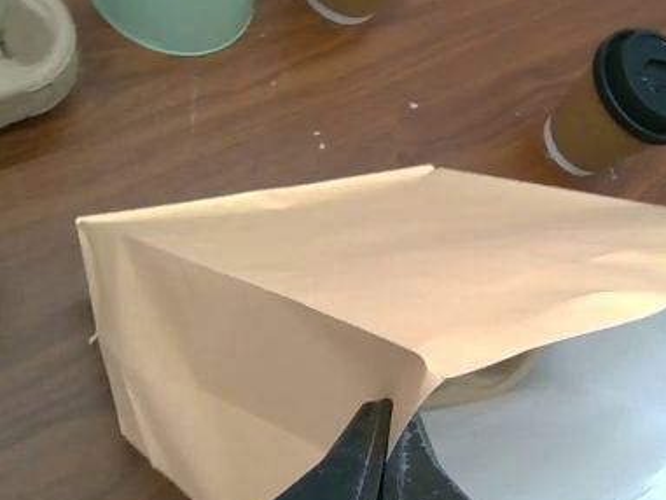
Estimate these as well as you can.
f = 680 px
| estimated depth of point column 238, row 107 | 18.7 in |
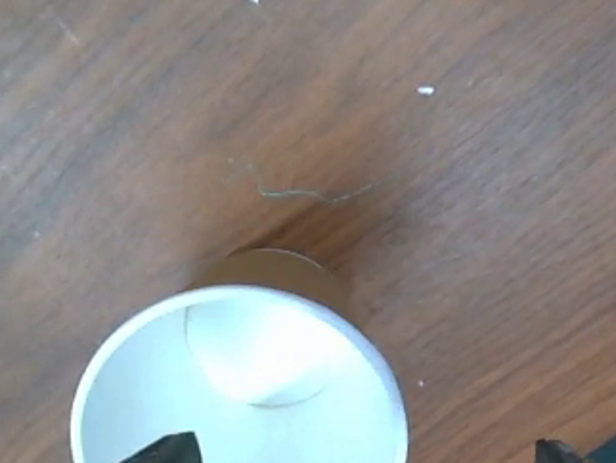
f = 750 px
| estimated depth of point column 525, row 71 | 10.3 in |
